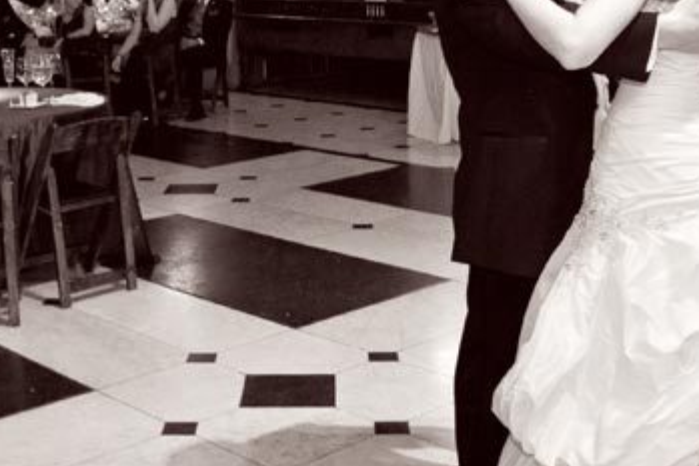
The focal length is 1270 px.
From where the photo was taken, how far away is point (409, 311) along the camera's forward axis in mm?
5127

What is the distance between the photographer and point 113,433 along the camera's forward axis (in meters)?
3.84

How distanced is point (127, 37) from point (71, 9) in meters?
0.53

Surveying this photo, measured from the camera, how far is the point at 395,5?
449 inches

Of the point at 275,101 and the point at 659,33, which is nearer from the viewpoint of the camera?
the point at 659,33

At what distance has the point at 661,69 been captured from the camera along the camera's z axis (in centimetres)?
246

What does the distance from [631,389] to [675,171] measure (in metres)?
0.42

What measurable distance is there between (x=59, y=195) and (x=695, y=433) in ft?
11.1

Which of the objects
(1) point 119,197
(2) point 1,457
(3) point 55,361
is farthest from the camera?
(1) point 119,197

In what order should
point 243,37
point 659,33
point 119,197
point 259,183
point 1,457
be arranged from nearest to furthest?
point 659,33
point 1,457
point 119,197
point 259,183
point 243,37

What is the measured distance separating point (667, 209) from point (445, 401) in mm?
1741

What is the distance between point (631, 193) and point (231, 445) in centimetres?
166

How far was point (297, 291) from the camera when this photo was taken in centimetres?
542

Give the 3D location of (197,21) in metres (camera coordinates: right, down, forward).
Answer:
(-1.26, -1.76, 10.34)

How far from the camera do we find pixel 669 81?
2.46m

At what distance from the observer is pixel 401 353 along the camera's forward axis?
181 inches

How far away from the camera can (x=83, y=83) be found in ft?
31.6

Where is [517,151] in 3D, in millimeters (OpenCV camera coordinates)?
(349, -174, 2696)

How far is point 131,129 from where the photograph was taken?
17.1 feet

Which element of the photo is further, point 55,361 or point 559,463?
point 55,361

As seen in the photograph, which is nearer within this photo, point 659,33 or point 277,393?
point 659,33

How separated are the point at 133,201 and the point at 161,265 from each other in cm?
49

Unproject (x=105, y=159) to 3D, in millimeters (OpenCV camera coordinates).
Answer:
(-1114, -336, 5704)
